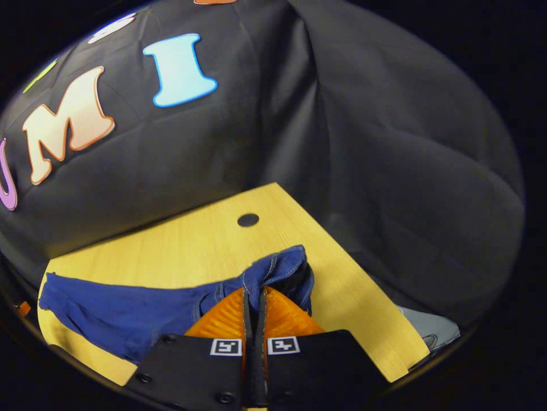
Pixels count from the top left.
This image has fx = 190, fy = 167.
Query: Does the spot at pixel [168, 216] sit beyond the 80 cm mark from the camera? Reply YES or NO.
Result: NO
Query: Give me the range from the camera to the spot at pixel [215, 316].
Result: Roughly 8.5 cm from the viewpoint.
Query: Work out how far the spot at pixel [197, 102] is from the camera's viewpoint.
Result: It's about 36.4 cm away.
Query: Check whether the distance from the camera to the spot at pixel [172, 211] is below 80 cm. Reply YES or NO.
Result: YES
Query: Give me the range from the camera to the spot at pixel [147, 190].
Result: It's roughly 41.3 cm from the lens.
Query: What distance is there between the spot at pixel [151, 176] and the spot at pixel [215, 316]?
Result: Around 45.4 cm.
